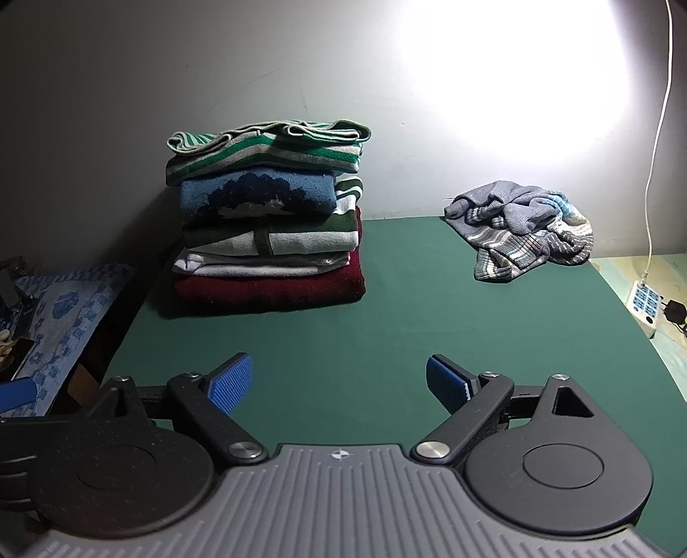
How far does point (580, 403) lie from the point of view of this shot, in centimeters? 6.9cm.
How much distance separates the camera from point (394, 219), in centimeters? About 60.5cm from the camera.
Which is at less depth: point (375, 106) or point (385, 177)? It looks like point (375, 106) is nearer.
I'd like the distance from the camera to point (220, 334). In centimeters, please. That's 39.4cm.
